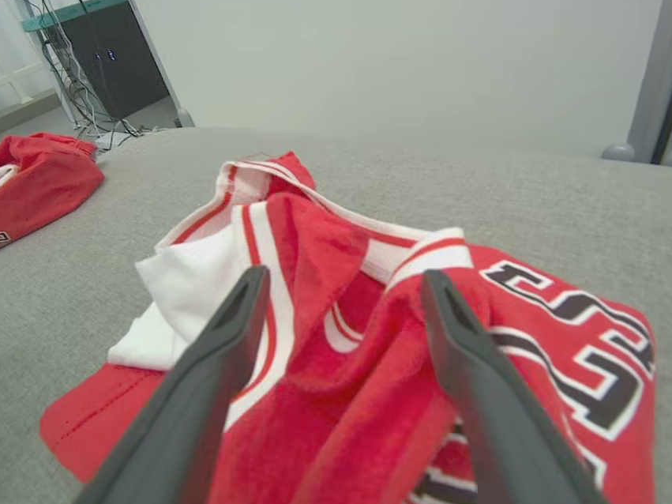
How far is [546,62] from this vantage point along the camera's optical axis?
494 mm

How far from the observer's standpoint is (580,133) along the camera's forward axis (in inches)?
20.39

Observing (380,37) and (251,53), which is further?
(251,53)

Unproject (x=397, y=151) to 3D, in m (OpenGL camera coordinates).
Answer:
(0.058, 0.095, -0.364)

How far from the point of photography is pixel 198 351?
78mm

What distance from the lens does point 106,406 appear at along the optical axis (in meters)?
0.17

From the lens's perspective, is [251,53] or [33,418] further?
[251,53]

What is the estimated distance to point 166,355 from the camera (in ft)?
0.57

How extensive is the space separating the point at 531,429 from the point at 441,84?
0.61 meters

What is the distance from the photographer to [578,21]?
45.0 cm

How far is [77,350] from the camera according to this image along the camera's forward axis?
0.704 ft

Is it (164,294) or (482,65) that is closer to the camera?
(164,294)

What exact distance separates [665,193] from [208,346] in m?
0.29

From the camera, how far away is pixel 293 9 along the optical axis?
2.183 ft

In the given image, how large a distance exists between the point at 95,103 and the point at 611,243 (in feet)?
6.96

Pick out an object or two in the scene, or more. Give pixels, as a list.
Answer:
- garment (557, 334)
- dark cabinet (99, 57)

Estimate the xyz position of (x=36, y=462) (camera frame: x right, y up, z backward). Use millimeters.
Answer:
(-132, -93, -167)

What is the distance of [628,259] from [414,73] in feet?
1.65
